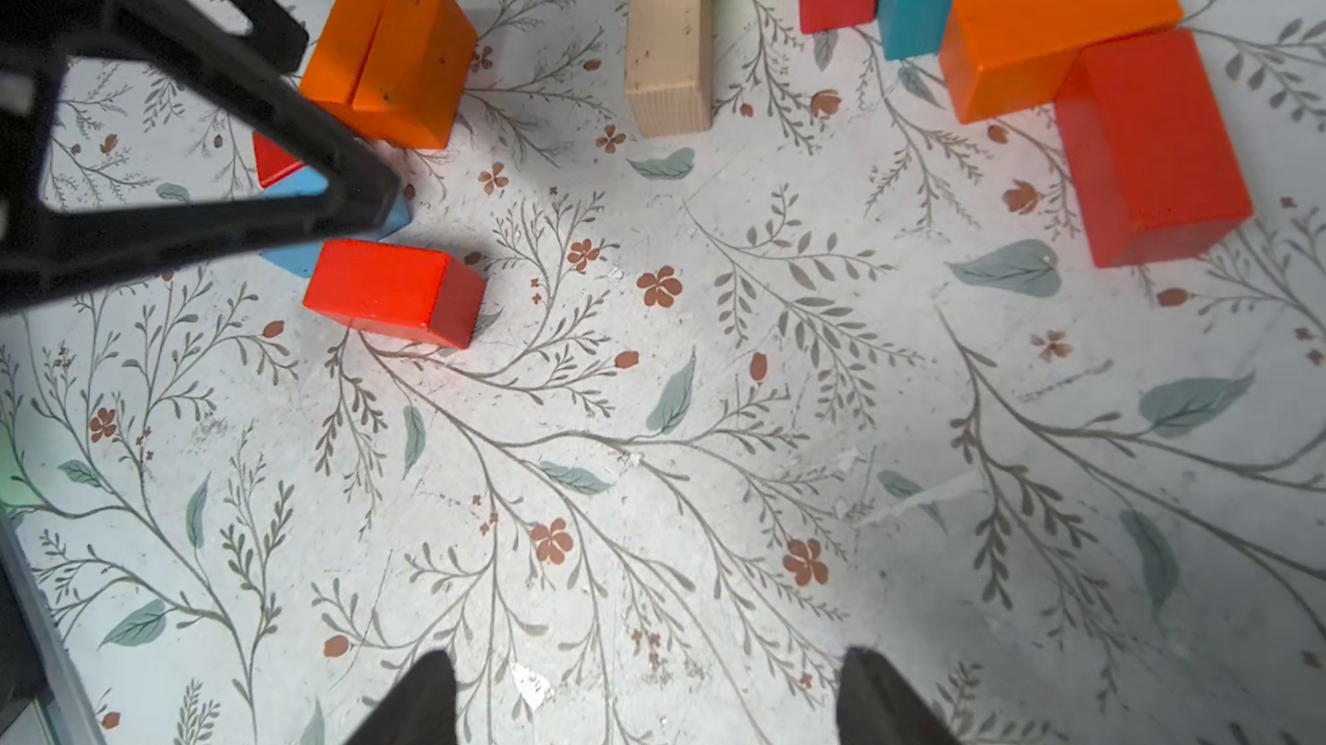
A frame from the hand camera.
max dimension of the red block seen at (1137, 113): 6.5 cm.
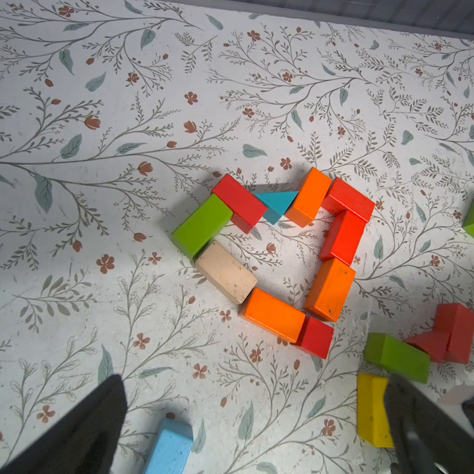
max dimension of the orange brick seen at (326, 300): 6.2 cm.
